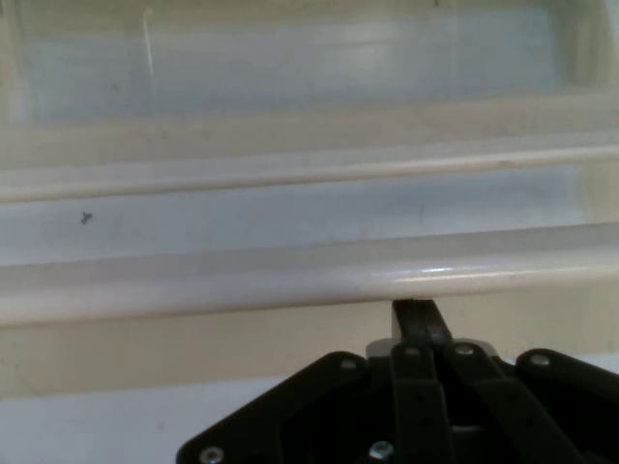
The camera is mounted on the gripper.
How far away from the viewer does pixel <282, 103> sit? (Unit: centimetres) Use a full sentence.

In camera coordinates, pixel <282, 103> has a depth of 37.5 centimetres.

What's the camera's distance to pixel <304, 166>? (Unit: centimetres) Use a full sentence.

Along the camera's viewing axis, pixel <304, 166> is 16.9 centimetres out.

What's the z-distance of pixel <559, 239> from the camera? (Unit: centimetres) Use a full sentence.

The estimated depth of pixel <559, 239> from the camera is 20.8 centimetres.

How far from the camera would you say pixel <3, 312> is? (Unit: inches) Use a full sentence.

Along the camera's viewing axis, pixel <3, 312> is 7.8 inches out.

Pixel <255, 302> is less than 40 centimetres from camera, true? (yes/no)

yes

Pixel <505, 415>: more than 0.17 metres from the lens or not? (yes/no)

no

